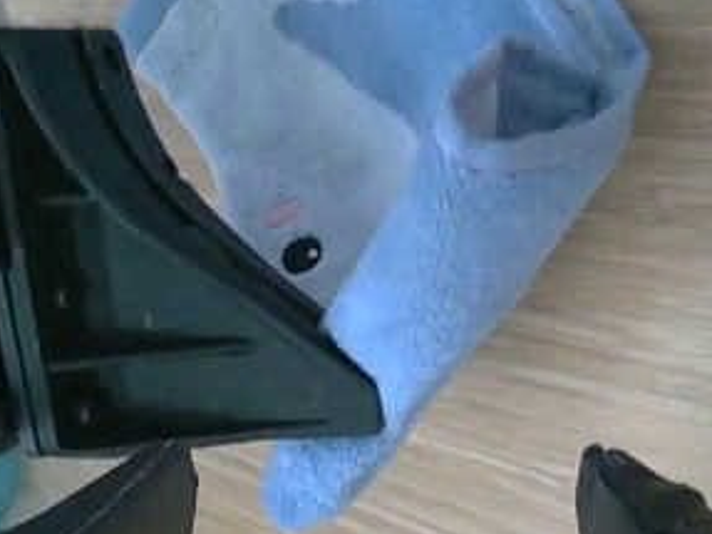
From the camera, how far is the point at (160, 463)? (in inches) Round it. 5 inches, roughly.
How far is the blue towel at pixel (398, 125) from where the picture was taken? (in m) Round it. About 0.28 metres.
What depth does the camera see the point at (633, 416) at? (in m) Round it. The point at (633, 416) sits about 0.26 metres away.
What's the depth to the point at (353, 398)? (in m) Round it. Approximately 0.23 metres.
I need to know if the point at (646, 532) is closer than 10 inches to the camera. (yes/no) Yes.
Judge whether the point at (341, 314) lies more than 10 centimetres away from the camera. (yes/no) Yes.
